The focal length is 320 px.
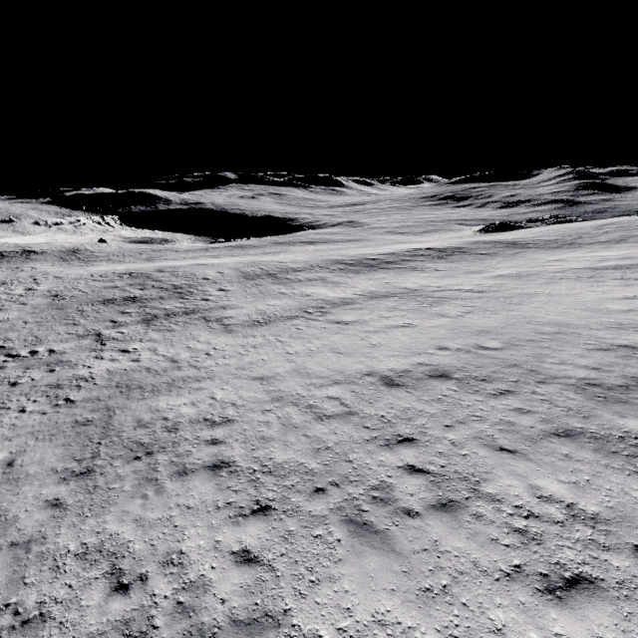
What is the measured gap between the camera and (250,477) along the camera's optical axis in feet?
26.9

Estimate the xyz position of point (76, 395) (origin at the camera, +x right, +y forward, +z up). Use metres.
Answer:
(-10.89, 14.31, -3.42)

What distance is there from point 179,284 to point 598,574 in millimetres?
34758

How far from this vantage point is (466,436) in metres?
8.62

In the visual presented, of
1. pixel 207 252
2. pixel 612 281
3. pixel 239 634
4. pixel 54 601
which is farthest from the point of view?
pixel 207 252

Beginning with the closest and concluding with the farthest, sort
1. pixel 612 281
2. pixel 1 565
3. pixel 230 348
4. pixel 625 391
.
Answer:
1. pixel 1 565
2. pixel 625 391
3. pixel 230 348
4. pixel 612 281

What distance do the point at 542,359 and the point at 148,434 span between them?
14.5 meters

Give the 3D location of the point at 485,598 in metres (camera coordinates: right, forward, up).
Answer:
(2.64, 5.04, -4.42)

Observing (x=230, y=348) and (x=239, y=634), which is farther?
(x=230, y=348)

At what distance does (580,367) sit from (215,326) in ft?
63.3

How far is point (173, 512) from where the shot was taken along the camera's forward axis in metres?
7.45

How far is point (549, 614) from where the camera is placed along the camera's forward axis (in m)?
4.75

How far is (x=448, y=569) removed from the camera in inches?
217

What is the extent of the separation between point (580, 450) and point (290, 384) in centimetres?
906

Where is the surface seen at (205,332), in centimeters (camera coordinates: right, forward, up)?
(-735, 2072, -87)

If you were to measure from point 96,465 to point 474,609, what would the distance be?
1019 cm

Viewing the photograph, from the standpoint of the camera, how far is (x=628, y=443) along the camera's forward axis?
7676 millimetres

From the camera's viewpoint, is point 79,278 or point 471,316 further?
point 79,278

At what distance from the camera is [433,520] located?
6.41 meters

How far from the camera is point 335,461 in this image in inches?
329

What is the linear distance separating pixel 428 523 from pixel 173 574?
16.4ft

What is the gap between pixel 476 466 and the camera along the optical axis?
24.9 ft

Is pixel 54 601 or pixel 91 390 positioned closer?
pixel 54 601
